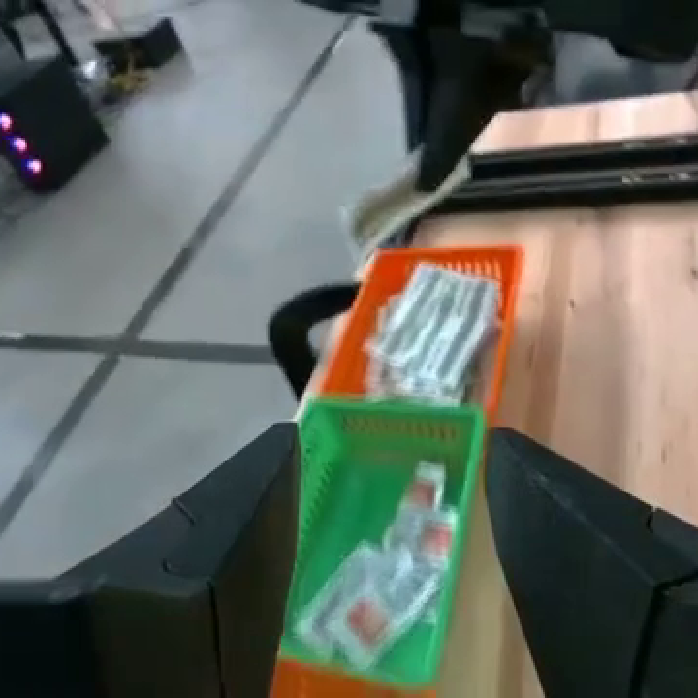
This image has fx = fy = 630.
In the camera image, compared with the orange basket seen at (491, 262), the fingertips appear lower.
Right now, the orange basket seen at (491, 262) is 36.3cm from the gripper tips.
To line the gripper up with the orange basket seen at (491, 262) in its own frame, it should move 9.2cm to the right and 3.6cm down.
